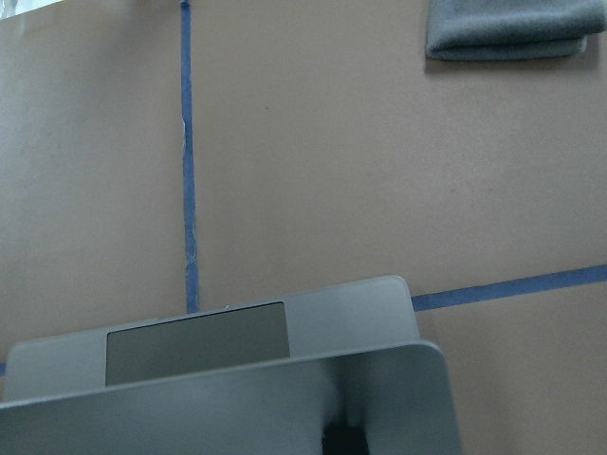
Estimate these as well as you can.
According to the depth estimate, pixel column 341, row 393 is 15.6 centimetres from the camera.
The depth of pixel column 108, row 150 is 40.4 centimetres.
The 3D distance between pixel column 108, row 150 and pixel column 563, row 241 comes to 37.9 centimetres.
